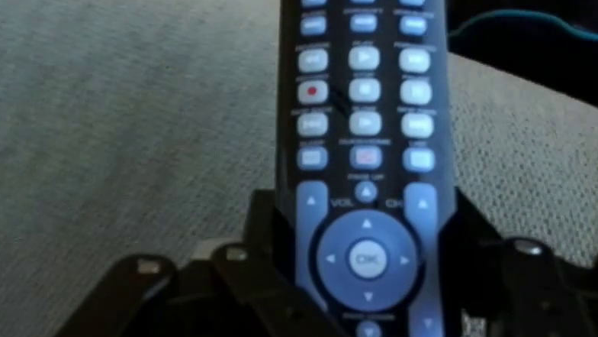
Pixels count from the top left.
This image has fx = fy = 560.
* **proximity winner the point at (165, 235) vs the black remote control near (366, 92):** black remote control near (366, 92)
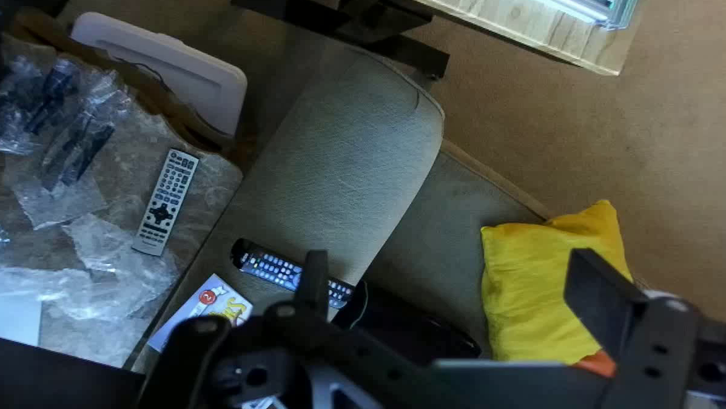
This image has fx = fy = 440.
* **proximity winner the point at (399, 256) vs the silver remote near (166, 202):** silver remote near (166, 202)
